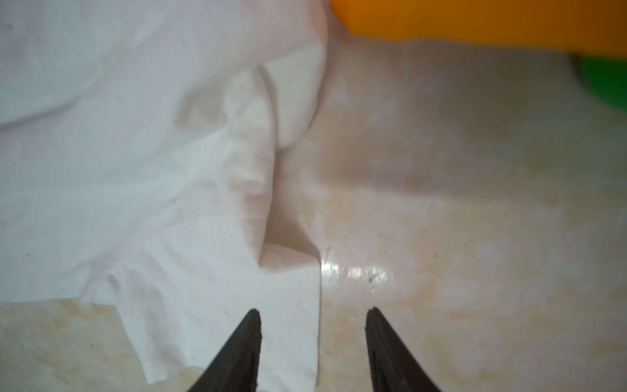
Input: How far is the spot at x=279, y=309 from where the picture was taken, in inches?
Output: 7.1 inches
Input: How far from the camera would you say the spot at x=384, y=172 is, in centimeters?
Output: 14.9 centimeters
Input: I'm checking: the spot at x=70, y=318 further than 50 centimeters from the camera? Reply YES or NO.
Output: NO
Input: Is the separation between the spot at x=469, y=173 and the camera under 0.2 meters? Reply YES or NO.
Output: YES
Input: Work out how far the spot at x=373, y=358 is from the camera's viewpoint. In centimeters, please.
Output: 8.3 centimeters
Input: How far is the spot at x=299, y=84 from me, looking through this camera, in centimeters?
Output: 13.9 centimeters
